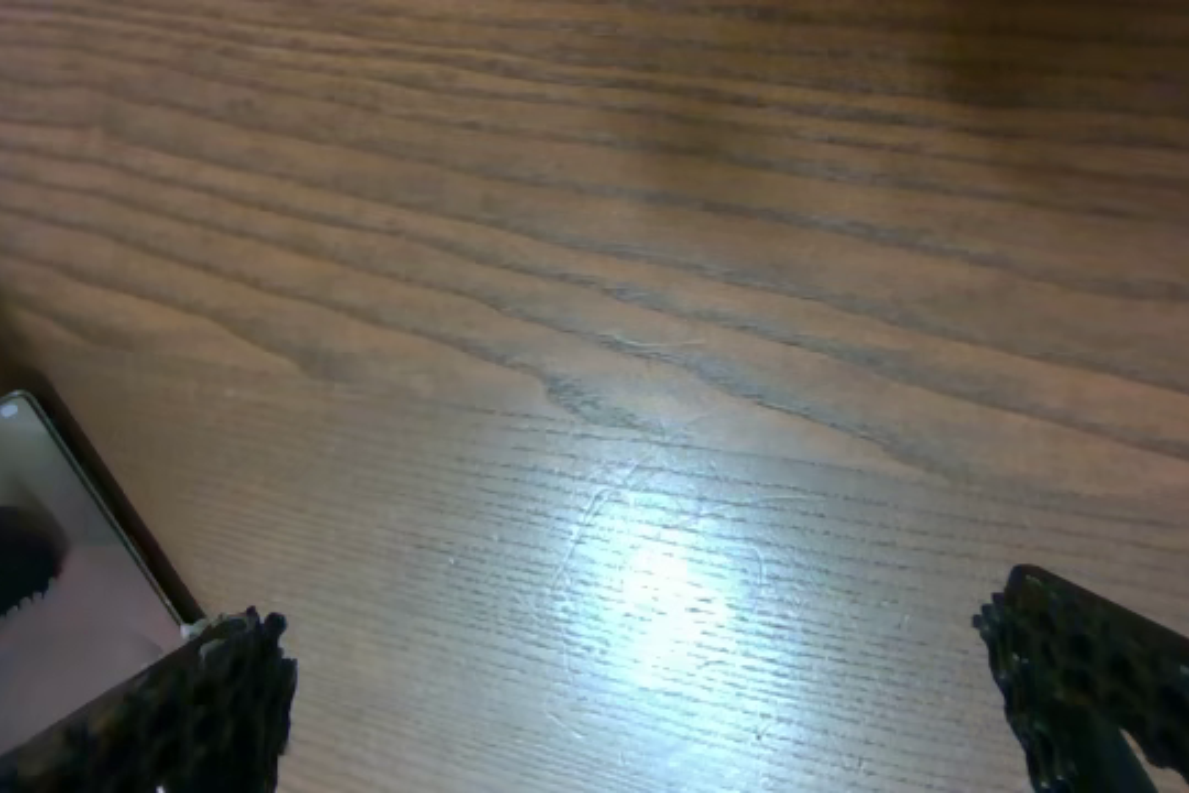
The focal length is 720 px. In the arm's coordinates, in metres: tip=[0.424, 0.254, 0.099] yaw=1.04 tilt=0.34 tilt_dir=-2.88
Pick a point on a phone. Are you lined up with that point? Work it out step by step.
Phone: pixel (56, 606)
Going straight down, the gripper lands at: (706, 450)
Error right in the picture ≈ -0.229 m
Error up in the picture ≈ -0.072 m
Picture right, in the arm's axes = (cos(yaw), sin(yaw)) = (cos(1.04), sin(1.04)) = (0.506, 0.862)
Picture up, in the arm's axes = (-sin(yaw), cos(yaw)) = (-0.862, 0.506)
Move = error right × picture right + error up × picture up = -0.229 × (0.506, 0.862) + (-0.072) × (-0.862, 0.506) = (-0.054, -0.234) m
New position = tip + move = (0.424, 0.254) + (-0.054, -0.234) = (0.370, 0.020) m
Length of the move = √((-0.054)² + (-0.234)²) = 0.240 m
Lined up (within 0.02 m)? 0.240 ≥ 0.02, so no
